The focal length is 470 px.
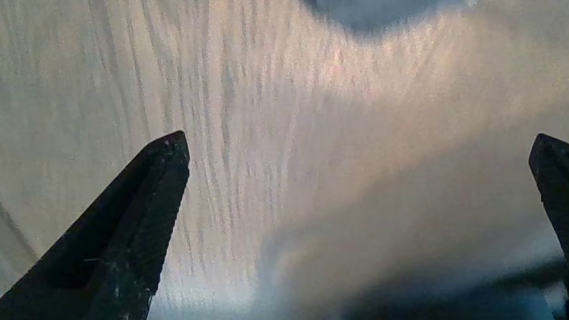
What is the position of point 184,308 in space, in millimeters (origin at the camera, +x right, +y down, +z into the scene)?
(-130, 196, 616)

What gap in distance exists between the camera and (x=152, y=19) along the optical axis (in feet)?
0.82

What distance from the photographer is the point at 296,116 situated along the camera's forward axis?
1.023 ft

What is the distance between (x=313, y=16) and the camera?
0.810ft

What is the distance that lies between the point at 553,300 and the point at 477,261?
0.09 metres

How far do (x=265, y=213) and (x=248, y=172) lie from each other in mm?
65

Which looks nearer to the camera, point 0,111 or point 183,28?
point 183,28

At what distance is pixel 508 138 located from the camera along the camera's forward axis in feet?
1.06

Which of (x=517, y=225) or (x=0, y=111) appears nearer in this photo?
(x=0, y=111)

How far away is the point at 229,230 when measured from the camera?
1.448ft

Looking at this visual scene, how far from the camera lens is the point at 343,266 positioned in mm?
503

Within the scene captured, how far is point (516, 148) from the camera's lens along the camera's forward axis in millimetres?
331

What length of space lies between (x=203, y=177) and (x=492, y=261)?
325 millimetres

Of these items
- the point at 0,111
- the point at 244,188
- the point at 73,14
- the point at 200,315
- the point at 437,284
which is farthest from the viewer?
the point at 200,315

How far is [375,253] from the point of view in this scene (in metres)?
0.48

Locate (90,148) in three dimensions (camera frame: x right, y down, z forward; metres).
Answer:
(-0.138, -0.007, 0.344)

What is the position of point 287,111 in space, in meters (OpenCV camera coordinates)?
(0.002, -0.031, 0.308)

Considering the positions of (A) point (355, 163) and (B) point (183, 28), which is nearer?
(B) point (183, 28)

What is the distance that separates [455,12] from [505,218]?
245 millimetres

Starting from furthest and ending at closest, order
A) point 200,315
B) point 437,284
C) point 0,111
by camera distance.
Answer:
point 200,315 > point 437,284 > point 0,111

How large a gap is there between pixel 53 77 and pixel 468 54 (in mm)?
244

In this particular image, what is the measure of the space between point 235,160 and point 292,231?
0.12 meters

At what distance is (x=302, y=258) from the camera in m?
0.49
